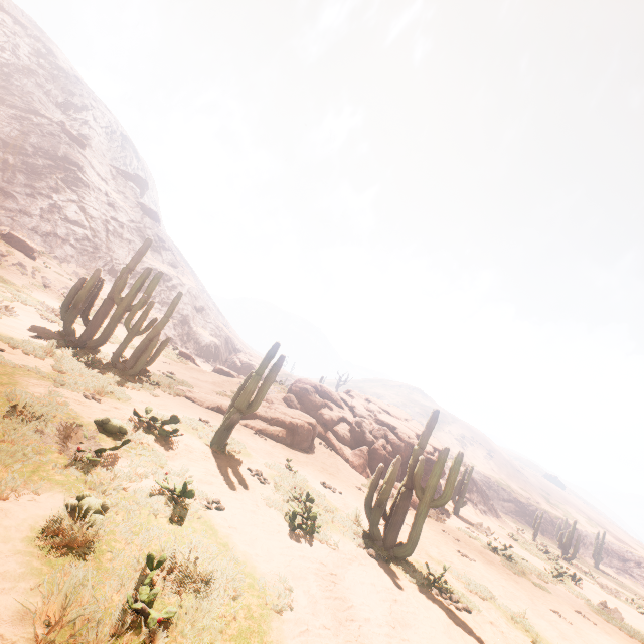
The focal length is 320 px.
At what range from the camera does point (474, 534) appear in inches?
706

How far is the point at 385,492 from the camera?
26.6 feet

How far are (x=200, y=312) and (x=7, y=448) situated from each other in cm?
4879

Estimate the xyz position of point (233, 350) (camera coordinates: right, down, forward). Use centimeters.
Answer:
(-1560, 508, 5706)

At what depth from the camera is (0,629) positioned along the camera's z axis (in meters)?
2.39

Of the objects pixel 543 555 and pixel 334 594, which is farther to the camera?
pixel 543 555

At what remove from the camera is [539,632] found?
8.13m

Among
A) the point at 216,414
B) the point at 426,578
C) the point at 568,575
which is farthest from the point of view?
the point at 568,575

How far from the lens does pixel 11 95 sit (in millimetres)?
49469

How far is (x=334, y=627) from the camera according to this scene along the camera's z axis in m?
4.36

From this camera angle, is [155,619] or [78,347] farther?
[78,347]

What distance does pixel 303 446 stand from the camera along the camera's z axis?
1592 cm

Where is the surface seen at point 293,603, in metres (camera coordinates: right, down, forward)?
(-0.39, 3.85, 4.41)

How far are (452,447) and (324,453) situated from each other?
57455 millimetres

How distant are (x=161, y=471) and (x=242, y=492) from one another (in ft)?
6.84

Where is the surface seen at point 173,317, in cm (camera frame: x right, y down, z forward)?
(-1981, -60, 4297)

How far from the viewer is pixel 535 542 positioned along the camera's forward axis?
33.1m

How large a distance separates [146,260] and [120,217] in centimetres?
776

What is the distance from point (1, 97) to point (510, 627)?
76242 mm

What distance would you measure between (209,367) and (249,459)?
36.6 m

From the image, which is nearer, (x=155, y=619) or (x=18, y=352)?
(x=155, y=619)

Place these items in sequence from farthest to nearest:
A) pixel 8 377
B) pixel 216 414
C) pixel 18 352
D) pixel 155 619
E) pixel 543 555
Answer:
1. pixel 543 555
2. pixel 216 414
3. pixel 18 352
4. pixel 8 377
5. pixel 155 619

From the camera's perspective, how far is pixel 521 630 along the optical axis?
7680 mm
